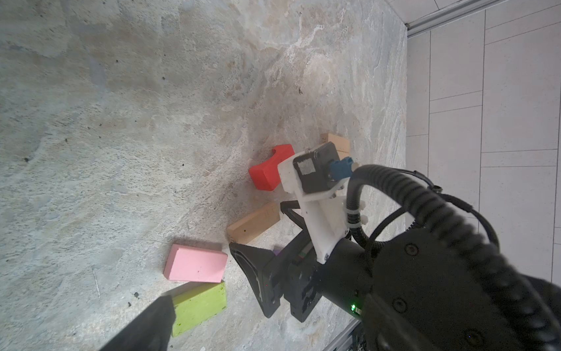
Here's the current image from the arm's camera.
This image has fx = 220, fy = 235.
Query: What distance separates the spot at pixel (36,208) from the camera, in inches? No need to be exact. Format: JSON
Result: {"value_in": 6}
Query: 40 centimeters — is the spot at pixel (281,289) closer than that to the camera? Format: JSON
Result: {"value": true}
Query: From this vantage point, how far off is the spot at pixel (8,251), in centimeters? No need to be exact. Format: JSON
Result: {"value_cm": 14}
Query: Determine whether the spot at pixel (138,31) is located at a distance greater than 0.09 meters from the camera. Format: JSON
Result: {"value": true}
